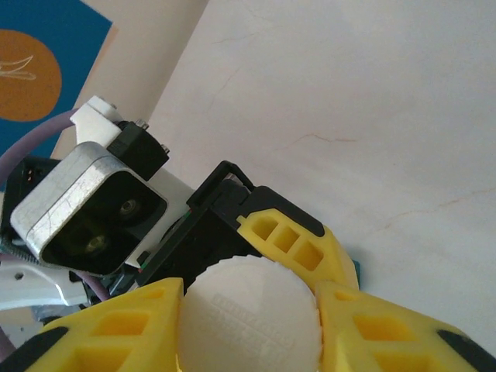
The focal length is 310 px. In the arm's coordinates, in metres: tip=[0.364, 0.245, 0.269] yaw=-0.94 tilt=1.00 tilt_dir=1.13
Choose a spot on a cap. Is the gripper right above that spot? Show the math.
Cap: pixel (252, 318)
Where the gripper would land: (250, 294)
Offset right in the picture ≈ 0.009 m
Offset up in the picture ≈ -0.006 m
Picture right, in the arm's axes = (cos(yaw), sin(yaw)) = (cos(-0.94), sin(-0.94)) = (0.590, -0.808)
Picture up, in the arm's axes = (-sin(yaw), cos(yaw)) = (0.808, 0.590)
Move = offset right × picture right + offset up × picture up = 0.009 × (0.590, -0.808) + (-0.006) × (0.808, 0.590) = (0.000, -0.011) m
Target = tip + move = (0.364, 0.245) + (0.000, -0.011) = (0.364, 0.234) m
Length of the move = √(0.000² + (-0.011)²) = 0.011 m
Lined up (within 0.02 m)? 0.011 < 0.02, so yes
